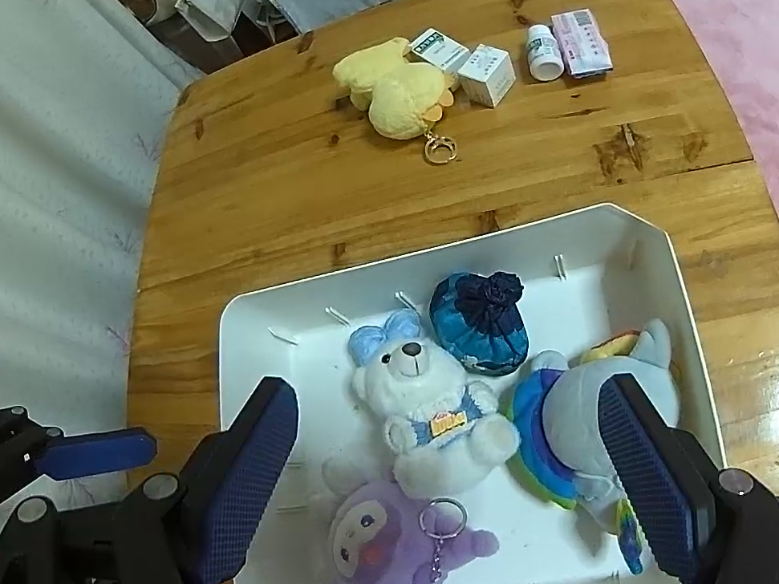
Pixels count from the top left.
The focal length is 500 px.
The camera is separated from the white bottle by 16.5 in.
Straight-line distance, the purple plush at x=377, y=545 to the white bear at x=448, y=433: 3.3 in.
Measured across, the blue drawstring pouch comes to 2.4 in.
